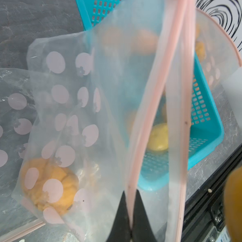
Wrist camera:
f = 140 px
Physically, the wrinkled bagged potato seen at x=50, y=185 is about 8.7 centimeters in length.
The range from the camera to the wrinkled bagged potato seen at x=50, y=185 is 19.9 centimeters.
